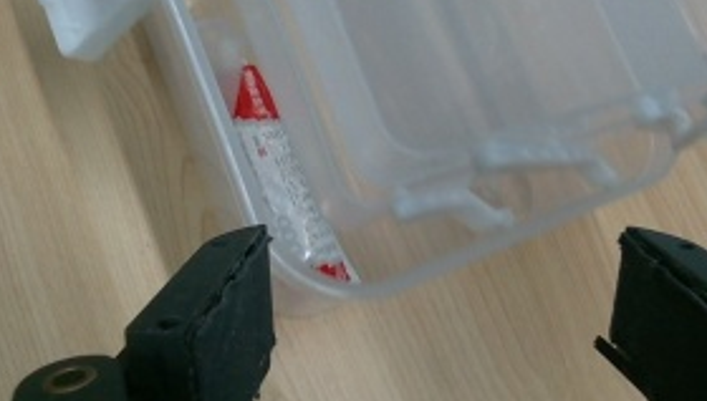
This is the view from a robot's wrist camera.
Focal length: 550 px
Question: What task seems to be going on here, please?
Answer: The gripper seems to be picking up or placing a red-and-white item at a clear plastic container.

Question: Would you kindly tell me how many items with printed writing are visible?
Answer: There is one item with printed writing.

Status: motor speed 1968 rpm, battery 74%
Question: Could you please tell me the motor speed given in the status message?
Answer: 1968 rpm

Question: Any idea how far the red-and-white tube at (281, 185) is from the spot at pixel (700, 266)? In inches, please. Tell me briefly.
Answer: roughly 8.4 inches

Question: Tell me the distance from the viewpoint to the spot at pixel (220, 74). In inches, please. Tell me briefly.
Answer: Estimated at 11.4 inches.

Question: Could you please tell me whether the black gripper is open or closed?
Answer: The gripper is open, with its jaws spread apart.

